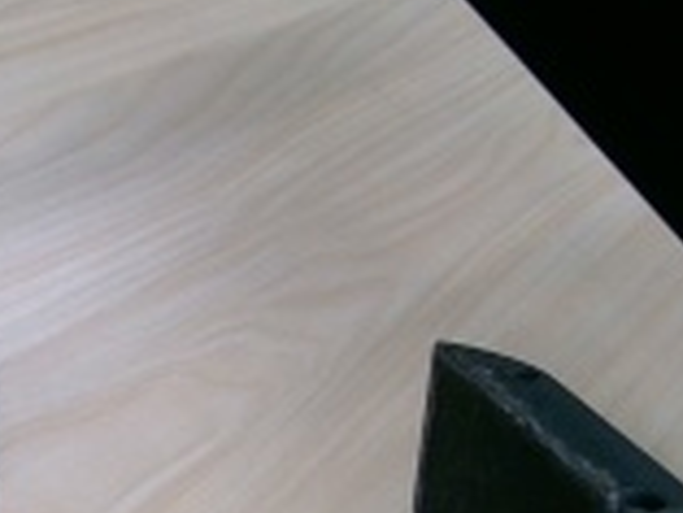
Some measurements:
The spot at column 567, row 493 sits 7.9 cm from the camera.
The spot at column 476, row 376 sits 9.6 cm from the camera.
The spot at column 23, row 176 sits 34.6 cm from the camera.
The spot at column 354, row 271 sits 41.9 cm from the camera.
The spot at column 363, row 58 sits 51.2 cm from the camera.
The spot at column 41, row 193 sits 34.7 cm from the camera.
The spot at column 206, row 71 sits 43.9 cm from the camera.
